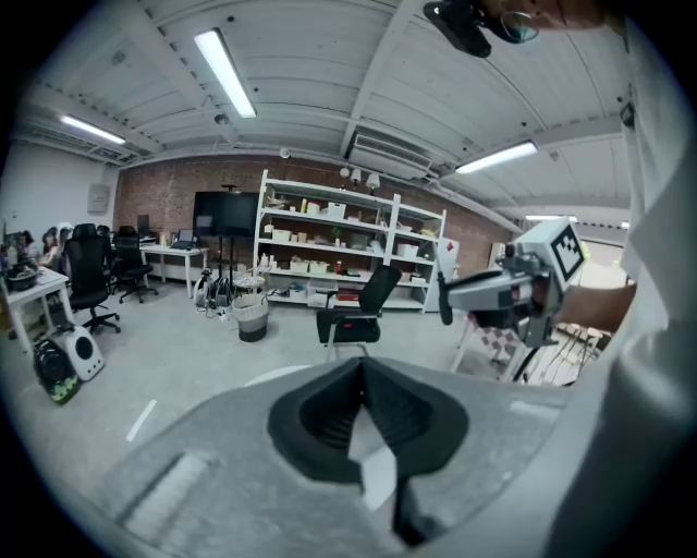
Operator: Estimate the camera's range to the spot at 490,263. Measure in feet.
Robot: approx. 13.1 feet
Operator: Between the black office chair at 358,317 and the spot at 228,196, which is nearer the lens?
Robot: the black office chair at 358,317
Operator: Need the closer of the spot at 246,358 and the spot at 380,152 to the camera.
Robot: the spot at 246,358
